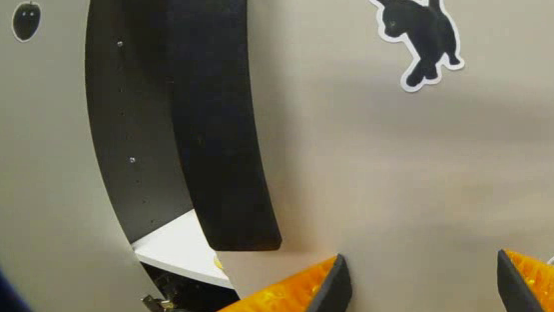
Distance of the spot at 245,59 relative to the spot at 392,78?
(a) 640 mm
(b) 133 mm
(c) 61 mm
(d) 292 mm
(c)
How far is the spot at 280,100 from where the picture was taken?
(a) 80 mm
(b) 136 mm
(c) 47 mm
(b)
Can you tell how far the spot at 448,183 is from the camera?
(a) 125 mm
(b) 69 mm
(a)
What's the z-distance of the spot at 245,59 from the camera?
(a) 208 mm
(b) 379 mm
(c) 114 mm
(d) 692 mm
(c)
